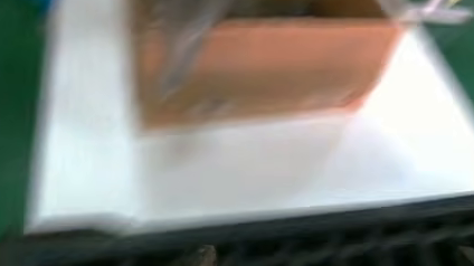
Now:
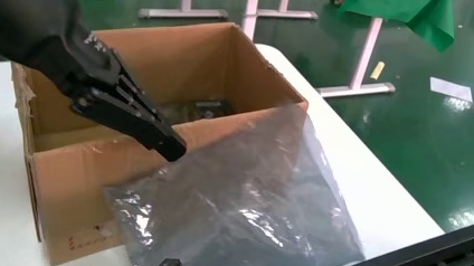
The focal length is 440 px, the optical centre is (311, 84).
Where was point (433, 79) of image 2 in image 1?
out of view
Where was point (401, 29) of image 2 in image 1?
out of view
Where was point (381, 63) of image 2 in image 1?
out of view
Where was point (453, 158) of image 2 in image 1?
out of view
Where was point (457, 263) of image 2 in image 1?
out of view
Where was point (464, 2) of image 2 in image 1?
out of view
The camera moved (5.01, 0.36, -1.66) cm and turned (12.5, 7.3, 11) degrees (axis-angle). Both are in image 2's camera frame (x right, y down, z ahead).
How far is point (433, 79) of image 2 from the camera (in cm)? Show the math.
Same point in image 1: out of view, so can't triangulate
Estimated depth ≈ 274.9 cm
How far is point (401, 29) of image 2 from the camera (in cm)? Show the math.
Same point in image 1: out of view, so can't triangulate
Estimated depth ≈ 337.3 cm
